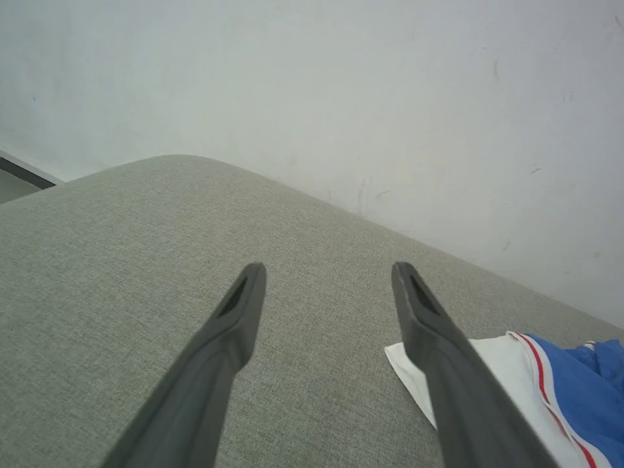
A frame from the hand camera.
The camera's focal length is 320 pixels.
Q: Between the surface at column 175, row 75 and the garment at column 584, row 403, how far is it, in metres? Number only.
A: 0.738
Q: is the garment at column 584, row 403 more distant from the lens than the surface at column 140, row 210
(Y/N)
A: N
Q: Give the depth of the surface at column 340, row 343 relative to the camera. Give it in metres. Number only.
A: 0.235
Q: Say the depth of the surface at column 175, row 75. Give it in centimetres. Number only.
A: 61.3
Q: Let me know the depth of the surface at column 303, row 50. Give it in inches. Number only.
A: 19.9
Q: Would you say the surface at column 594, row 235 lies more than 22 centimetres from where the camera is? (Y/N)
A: Y
